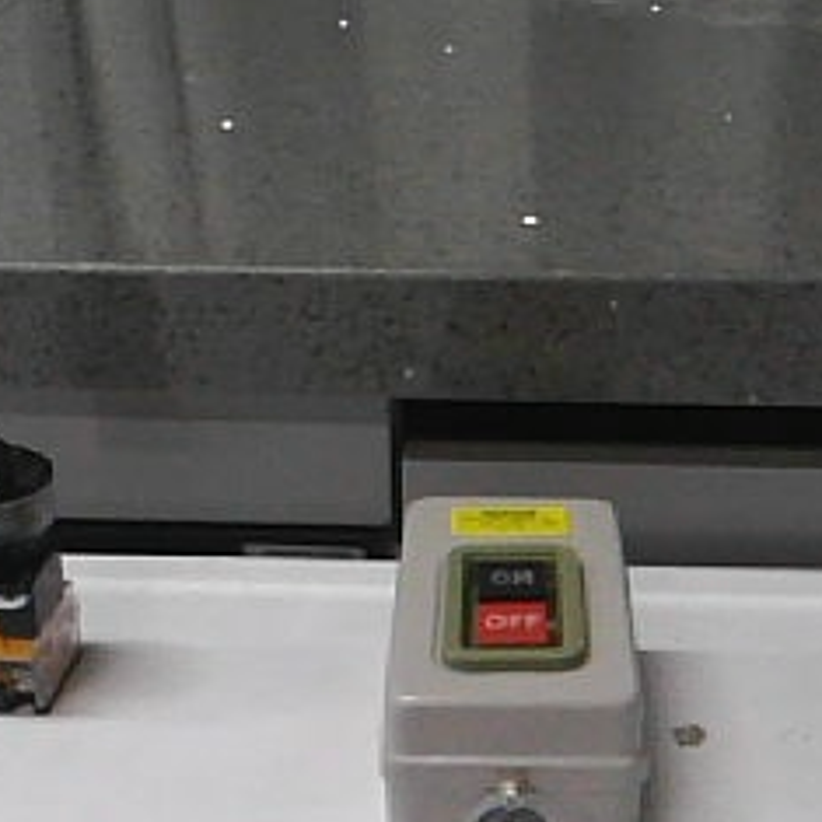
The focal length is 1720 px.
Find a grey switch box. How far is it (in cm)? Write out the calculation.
Pixel: (515, 771)
Opposite edges: (387, 683), (642, 689)
Span in the image = √((642 − 387)² + (689 − 683)²) = 255 px
Real span ≈ 5.7 cm
Distance from the camera = focal length × real span ÷ span in the image = 1720 × 5.7 ÷ 255 = 38.4 cm
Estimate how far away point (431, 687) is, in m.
0.385
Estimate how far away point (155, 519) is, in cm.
54.6
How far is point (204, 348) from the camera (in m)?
0.503
